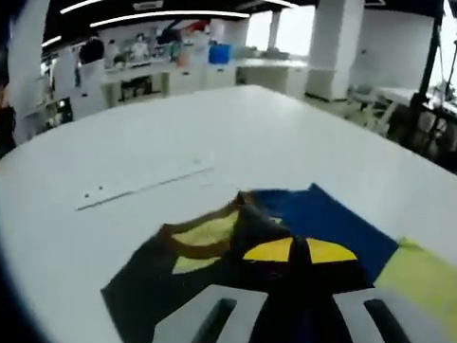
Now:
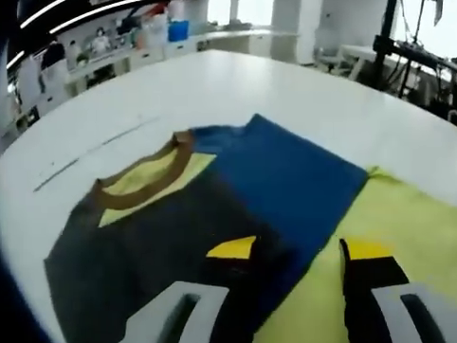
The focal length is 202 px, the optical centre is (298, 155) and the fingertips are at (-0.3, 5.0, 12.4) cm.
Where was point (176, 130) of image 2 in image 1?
[241, 189]
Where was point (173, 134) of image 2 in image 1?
[238, 193]
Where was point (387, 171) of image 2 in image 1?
[413, 240]
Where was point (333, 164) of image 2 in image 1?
[370, 233]
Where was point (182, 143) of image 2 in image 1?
[247, 203]
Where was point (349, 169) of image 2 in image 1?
[383, 238]
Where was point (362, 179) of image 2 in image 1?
[393, 248]
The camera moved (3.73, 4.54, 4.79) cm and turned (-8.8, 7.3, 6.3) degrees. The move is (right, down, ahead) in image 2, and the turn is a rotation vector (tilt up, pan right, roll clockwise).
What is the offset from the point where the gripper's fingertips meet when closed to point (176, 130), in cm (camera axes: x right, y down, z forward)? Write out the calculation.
Same point in image 1: (241, 189)
Lens distortion: too large to triangulate
Estimated depth ≈ 23.5 cm
Right of the camera ≈ -16.5 cm
Down from the camera ≈ -3.3 cm
From the fingertips = (right, down, depth) − fingertips = (-16.5, -3.3, 23.5) − (-0.3, 5.0, 12.4) = (-16.2, -8.3, 11.1) cm
Between the fingers? no
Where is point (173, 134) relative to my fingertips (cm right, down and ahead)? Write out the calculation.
Same point in image 1: (238, 193)
Lens distortion: too large to triangulate
Estimated depth ≈ 20.8 cm
Right of the camera ≈ -15.0 cm
Down from the camera ≈ -2.5 cm
From the fingertips = (right, down, depth) − fingertips = (-15.0, -2.5, 20.8) − (-0.3, 5.0, 12.4) = (-14.7, -7.5, 8.4) cm
Between the fingers? no
